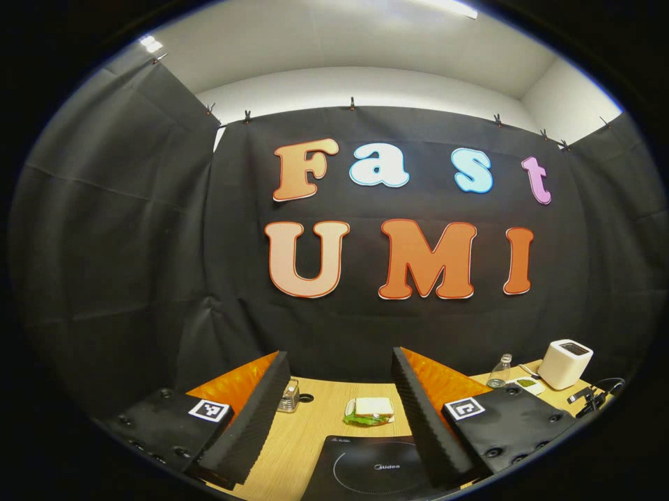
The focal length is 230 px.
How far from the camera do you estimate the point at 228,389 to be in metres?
0.079

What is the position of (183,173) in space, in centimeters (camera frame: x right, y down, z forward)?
(-57.3, -33.1, 65.5)

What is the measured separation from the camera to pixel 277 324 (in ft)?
2.387

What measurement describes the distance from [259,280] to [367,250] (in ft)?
1.282

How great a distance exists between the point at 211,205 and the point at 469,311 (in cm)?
106.9

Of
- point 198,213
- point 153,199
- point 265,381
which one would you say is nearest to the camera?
point 265,381

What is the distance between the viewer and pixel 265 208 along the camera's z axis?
30.34 inches

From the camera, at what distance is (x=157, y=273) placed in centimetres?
51.7

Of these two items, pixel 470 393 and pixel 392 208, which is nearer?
pixel 470 393

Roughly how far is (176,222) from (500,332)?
122.8 cm

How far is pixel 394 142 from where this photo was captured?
0.726m

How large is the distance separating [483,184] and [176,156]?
44.96 inches

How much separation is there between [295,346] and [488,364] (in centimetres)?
74.1

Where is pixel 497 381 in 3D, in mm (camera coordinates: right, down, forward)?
(436, 400, 368)

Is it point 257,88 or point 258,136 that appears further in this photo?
point 257,88

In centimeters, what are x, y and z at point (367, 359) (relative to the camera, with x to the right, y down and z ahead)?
(11.2, 42.1, 66.9)

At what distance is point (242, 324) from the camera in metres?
0.740

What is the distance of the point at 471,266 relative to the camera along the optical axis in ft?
2.047

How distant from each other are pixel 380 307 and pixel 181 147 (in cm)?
99.8

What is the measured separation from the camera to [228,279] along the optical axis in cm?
76.8

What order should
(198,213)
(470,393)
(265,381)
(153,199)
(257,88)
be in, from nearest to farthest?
(470,393), (265,381), (153,199), (198,213), (257,88)

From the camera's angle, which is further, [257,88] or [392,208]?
[257,88]

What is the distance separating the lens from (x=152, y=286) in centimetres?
48.8
